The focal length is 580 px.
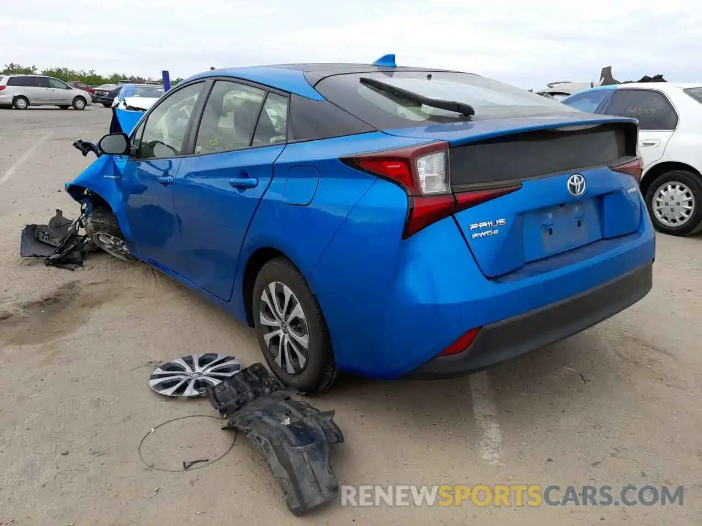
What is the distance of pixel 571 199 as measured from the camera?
2533 millimetres

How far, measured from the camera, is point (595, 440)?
2.68 m

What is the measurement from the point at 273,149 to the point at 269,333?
985mm

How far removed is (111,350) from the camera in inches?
144

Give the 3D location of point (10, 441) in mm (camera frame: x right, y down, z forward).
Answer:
(-1607, 846, 2736)

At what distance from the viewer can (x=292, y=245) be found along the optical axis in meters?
2.72

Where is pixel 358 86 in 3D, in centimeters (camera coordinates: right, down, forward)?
(4, -90, 294)

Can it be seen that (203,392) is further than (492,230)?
Yes

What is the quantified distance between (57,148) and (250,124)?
12.2 m

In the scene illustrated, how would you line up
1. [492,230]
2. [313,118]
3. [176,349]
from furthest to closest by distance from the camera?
1. [176,349]
2. [313,118]
3. [492,230]

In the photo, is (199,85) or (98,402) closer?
(98,402)

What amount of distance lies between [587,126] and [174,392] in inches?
97.6

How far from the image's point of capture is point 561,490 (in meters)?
2.37

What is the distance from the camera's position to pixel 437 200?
223cm

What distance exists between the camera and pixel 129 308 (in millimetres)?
4352

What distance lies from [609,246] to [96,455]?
2.56 metres

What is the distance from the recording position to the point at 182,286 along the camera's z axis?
4.82 m

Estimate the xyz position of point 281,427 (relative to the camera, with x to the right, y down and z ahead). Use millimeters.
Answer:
(-305, 722, 2545)

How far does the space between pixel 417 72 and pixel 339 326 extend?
1732mm

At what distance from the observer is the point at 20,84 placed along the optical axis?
1078 inches

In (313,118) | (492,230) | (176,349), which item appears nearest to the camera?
(492,230)

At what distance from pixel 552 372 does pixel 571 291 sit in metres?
0.94

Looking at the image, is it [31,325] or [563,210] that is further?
[31,325]
